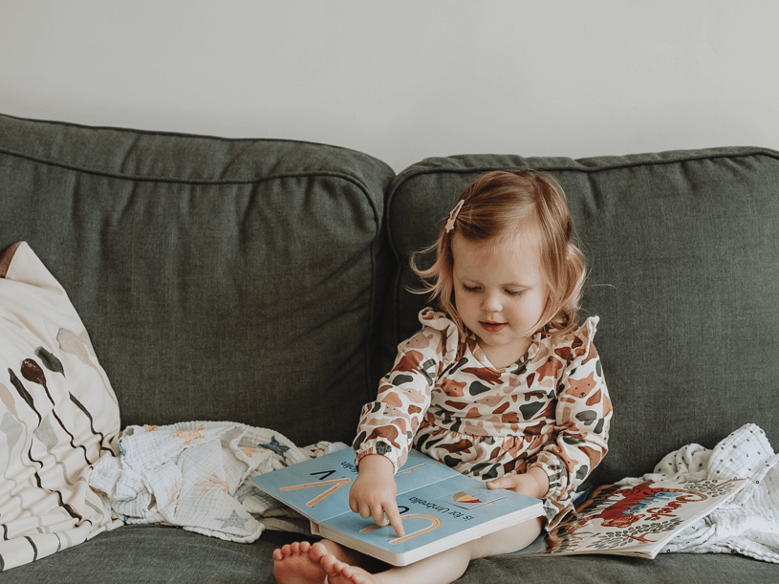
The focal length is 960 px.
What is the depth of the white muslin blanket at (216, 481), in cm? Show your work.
Edge pixels: (88, 482), (306, 519)
Actual size ≈ 33.3 cm
Apparent size = √((306 − 88)² + (519 − 482)²) = 221 px
Depth = focal length × actual size ÷ apparent size = 960 × 33.3 ÷ 221 = 144.7 cm
